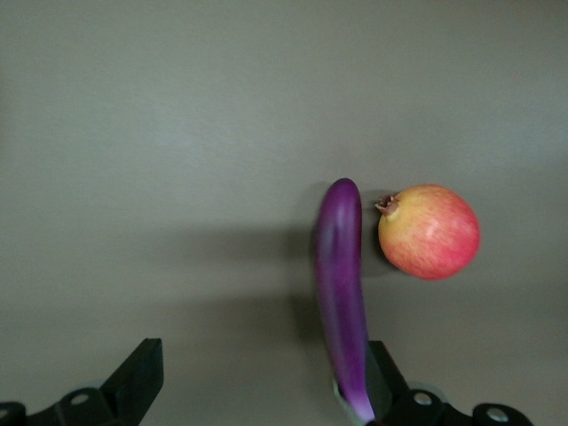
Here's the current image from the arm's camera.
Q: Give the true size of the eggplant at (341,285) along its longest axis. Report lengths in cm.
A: 20 cm
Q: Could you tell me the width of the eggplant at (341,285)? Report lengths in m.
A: 0.04 m
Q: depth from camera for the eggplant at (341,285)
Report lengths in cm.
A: 29 cm
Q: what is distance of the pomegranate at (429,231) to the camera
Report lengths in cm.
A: 26 cm
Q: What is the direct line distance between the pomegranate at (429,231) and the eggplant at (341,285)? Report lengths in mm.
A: 84 mm
